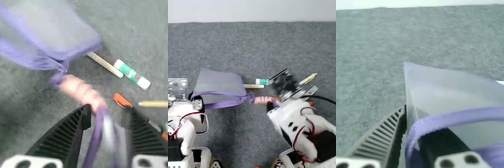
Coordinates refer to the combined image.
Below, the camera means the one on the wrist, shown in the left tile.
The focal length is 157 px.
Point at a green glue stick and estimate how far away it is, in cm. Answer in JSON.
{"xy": [132, 74], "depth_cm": 32.8}
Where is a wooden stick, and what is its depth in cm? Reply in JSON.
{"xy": [104, 64], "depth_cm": 32.8}
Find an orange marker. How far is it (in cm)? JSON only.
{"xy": [123, 101], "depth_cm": 30.0}
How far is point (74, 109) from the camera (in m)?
0.292
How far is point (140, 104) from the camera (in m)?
0.306
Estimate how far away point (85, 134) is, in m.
0.280
